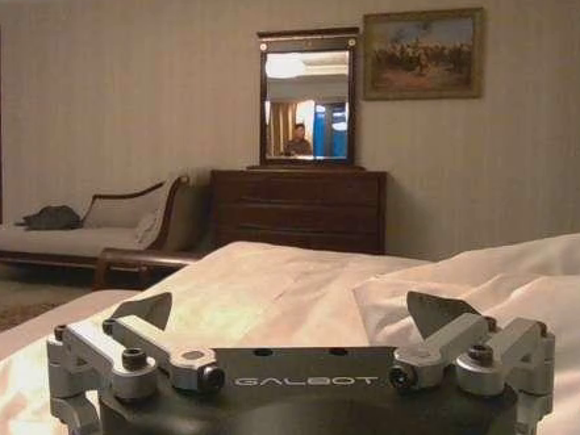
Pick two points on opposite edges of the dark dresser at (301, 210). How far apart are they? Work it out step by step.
Real span: about 110.7 cm
Opposite edges: (212, 210), (384, 210)
Span in pixels = 384 - 212 = 172 px
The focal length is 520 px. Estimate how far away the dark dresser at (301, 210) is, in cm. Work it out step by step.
Distance = focal length * real span / span in pixels = 520 * 110.7 / 172 = 334.7 cm
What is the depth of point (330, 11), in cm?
363.0
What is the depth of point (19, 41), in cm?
422.7
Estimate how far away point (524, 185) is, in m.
3.384
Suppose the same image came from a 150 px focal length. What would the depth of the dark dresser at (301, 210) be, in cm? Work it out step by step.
Distance = focal length * real span / span in pixels = 150 * 110.7 / 172 = 96.5 cm
